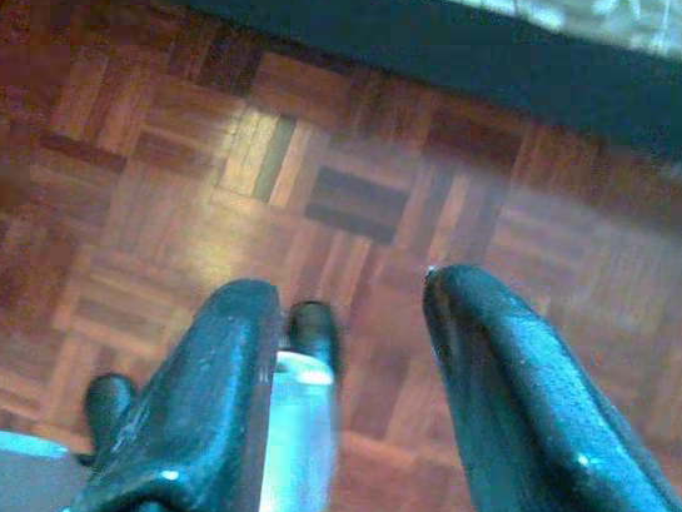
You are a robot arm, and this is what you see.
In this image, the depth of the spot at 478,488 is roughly 8 cm.
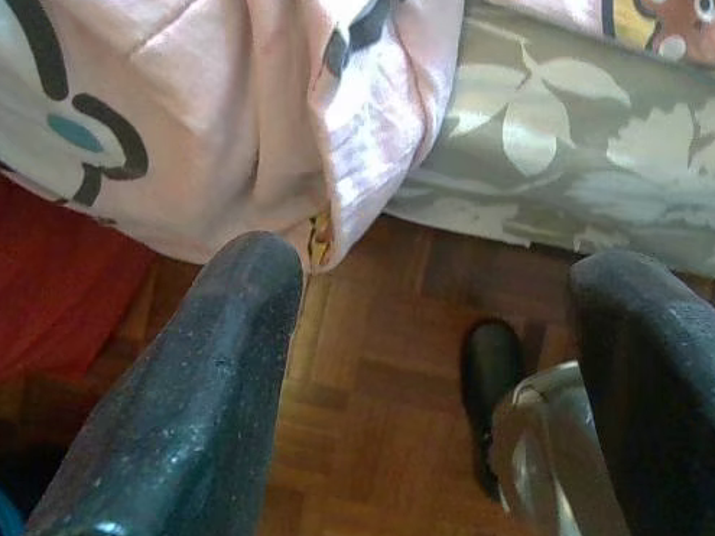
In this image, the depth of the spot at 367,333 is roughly 67 cm.
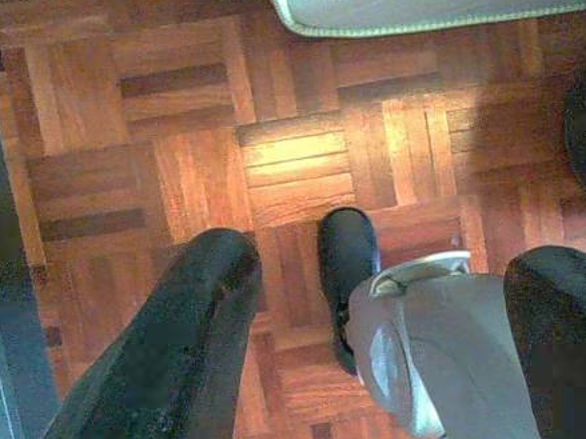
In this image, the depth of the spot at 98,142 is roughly 65 cm.
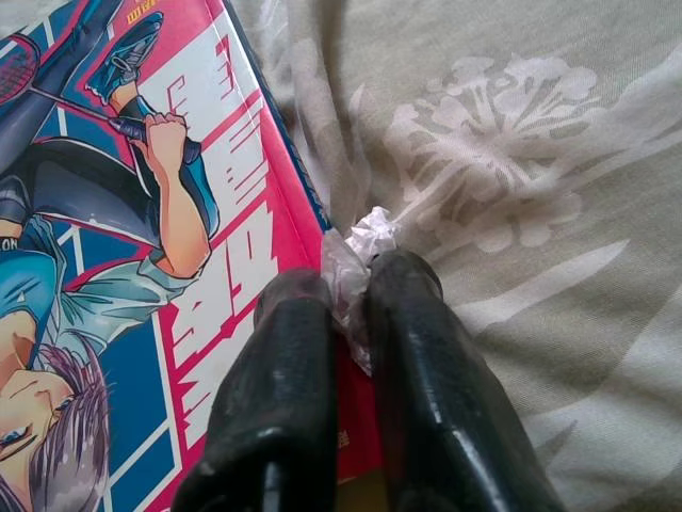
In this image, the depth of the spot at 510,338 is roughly 9 cm.
